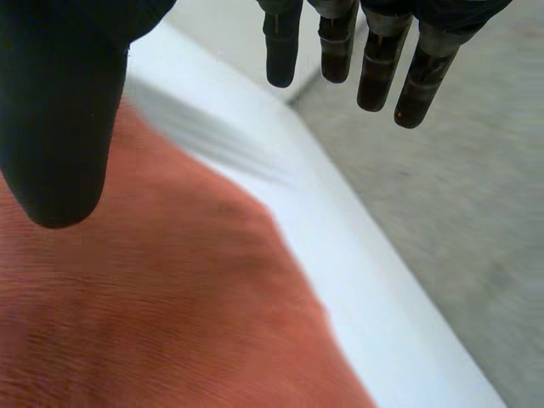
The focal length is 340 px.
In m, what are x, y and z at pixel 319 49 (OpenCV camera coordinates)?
(0.119, -0.359, 0.790)

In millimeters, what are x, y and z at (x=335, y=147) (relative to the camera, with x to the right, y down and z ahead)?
(152, -123, 767)

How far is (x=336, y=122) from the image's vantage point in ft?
2.557

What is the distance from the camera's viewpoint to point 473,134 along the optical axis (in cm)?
57.9

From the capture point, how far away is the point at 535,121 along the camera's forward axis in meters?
0.525

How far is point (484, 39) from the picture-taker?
600mm

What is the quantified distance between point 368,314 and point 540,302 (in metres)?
0.301

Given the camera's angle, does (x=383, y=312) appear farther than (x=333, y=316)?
Yes

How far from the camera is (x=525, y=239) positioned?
50.3 cm

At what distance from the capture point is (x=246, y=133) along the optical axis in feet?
1.591

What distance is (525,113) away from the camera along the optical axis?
53.5 cm

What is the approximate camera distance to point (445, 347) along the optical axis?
0.468 m

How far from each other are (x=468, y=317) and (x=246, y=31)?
2.189ft

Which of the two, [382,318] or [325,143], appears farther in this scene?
[325,143]

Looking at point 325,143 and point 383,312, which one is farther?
point 325,143

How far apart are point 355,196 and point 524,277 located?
31.0 cm

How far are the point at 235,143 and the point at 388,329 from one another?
11.39 inches

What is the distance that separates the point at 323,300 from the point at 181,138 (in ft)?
0.703

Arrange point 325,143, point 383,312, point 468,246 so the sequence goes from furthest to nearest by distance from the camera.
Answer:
1. point 325,143
2. point 468,246
3. point 383,312

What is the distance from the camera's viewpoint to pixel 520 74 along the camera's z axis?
551mm

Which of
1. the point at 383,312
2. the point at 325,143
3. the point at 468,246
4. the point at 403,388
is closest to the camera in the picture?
the point at 403,388

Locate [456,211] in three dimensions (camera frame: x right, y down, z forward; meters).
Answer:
(0.323, 0.017, 0.573)

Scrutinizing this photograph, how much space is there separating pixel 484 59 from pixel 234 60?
47.9cm
